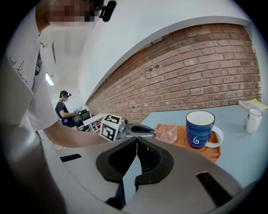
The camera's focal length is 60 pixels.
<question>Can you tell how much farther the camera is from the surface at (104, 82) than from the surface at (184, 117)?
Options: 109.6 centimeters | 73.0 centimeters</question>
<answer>73.0 centimeters</answer>
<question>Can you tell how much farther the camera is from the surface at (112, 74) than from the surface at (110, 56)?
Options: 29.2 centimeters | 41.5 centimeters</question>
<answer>29.2 centimeters</answer>
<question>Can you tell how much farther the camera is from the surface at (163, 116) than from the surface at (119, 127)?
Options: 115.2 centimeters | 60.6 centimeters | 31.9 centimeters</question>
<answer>31.9 centimeters</answer>
